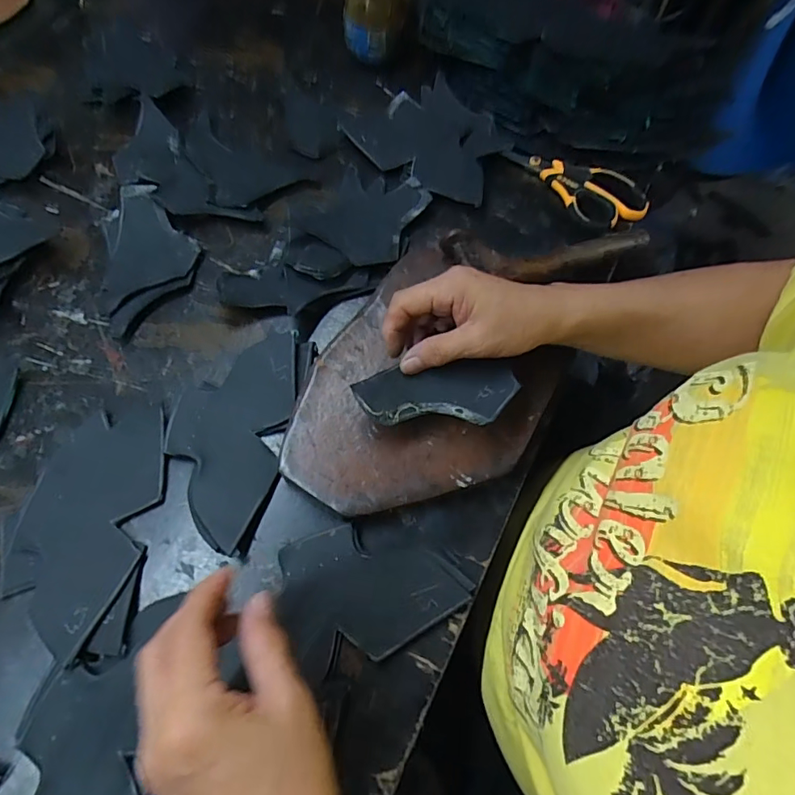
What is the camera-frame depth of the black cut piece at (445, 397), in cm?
36.8
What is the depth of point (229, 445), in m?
0.39
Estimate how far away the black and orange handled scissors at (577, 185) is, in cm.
51.2
